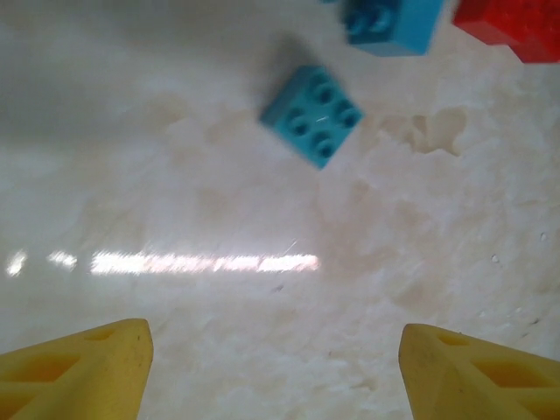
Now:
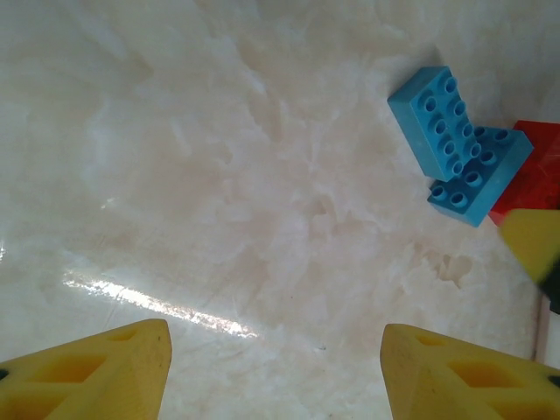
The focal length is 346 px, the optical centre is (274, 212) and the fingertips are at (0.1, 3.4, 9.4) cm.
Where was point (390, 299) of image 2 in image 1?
[350, 202]
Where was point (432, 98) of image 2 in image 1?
out of view
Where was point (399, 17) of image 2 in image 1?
out of view
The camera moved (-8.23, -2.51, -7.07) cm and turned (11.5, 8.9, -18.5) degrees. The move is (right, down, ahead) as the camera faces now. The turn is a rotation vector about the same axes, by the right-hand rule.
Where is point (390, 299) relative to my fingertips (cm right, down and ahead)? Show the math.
In image 1: (350, 202)
Lens distortion: small
Corrected for the turn = (350, 202) rotated by (-11.5, -8.9, 18.5) degrees = (285, 287)
Shift in x = 285 − 390 = -105 px
Pixels from centre = 285 − 274 = 11 px
Depth = (focal length × move right − pixels from centre × move ahead) ÷ shift = (346 × (-8.23) − 11 × (-7.07)) ÷ (-105) = (-2847.58 − (-77.77)) ÷ (-105) = -2769.81 ÷ (-105) = 26.4 cm
Right of the camera ≈ 9.0 cm
Down from the camera ≈ 6.7 cm
Offset = (right, down, depth) − fingertips = (9.0, 6.7, 26.4) − (0.1, 3.4, 9.4) = (8.9, 3.3, 17.0) cm
Between the fingers? no
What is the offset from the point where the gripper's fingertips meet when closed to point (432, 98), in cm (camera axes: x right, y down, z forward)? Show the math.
In image 1: out of view, so can't triangulate
Depth by eye ≈ 18.8 cm
Right of the camera ≈ 8.7 cm
Down from the camera ≈ -6.3 cm
Offset = (right, down, depth) − fingertips = (8.7, -6.3, 18.8) − (0.1, 3.4, 9.4) = (8.6, -9.7, 9.4) cm
Between the fingers? no
